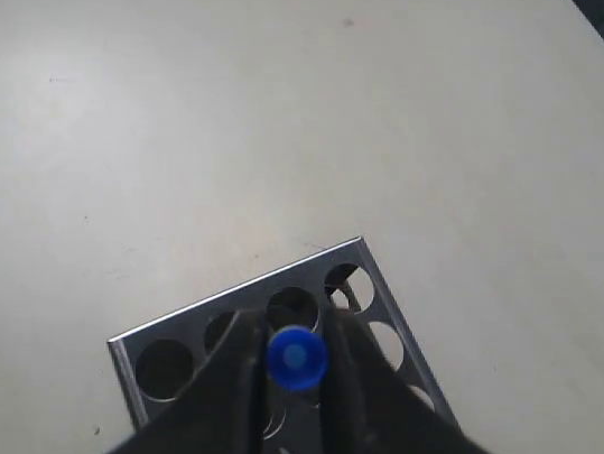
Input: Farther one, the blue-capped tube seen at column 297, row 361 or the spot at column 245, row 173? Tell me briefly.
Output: I think the spot at column 245, row 173.
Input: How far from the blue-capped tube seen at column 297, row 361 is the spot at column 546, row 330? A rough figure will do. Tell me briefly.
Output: 0.27 metres
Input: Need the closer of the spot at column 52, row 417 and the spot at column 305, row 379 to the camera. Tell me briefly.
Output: I'd say the spot at column 305, row 379.
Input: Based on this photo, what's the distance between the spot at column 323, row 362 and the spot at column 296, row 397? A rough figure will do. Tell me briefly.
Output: That's roughly 0.11 metres.
